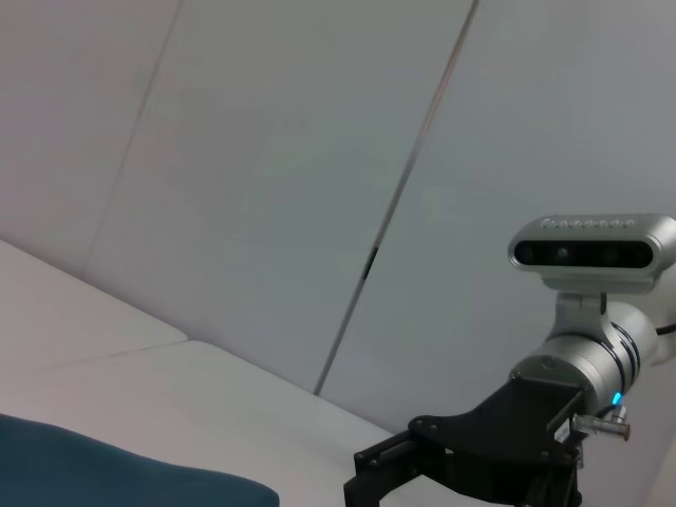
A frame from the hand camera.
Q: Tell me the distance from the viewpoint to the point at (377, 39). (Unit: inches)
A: 32.2
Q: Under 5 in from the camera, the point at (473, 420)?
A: no
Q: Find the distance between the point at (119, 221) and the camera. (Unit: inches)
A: 36.5
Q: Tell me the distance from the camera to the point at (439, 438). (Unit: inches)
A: 12.8
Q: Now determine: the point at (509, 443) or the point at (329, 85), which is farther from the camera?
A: point at (329, 85)
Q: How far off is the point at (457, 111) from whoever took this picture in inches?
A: 31.0
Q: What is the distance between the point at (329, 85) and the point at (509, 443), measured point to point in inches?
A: 24.2
